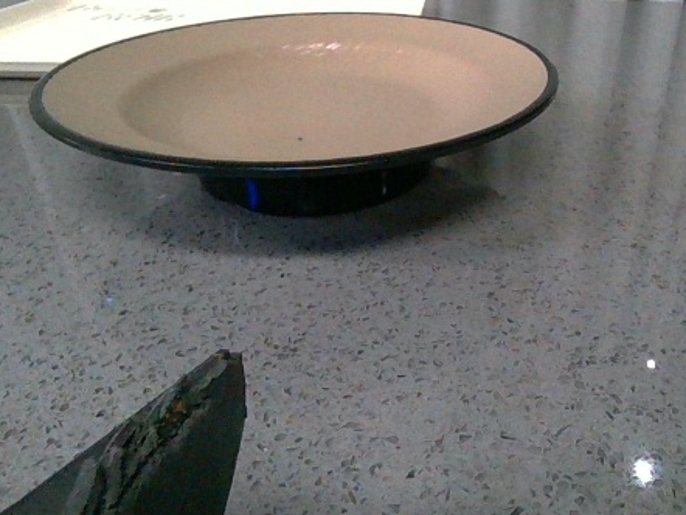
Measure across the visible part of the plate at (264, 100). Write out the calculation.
True span ≈ 18.9 cm
Edges: (33, 112), (539, 112)
Apparent span = 539 - 33 = 506 px
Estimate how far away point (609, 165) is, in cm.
30.5
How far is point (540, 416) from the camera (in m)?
0.16
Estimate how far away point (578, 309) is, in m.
0.20
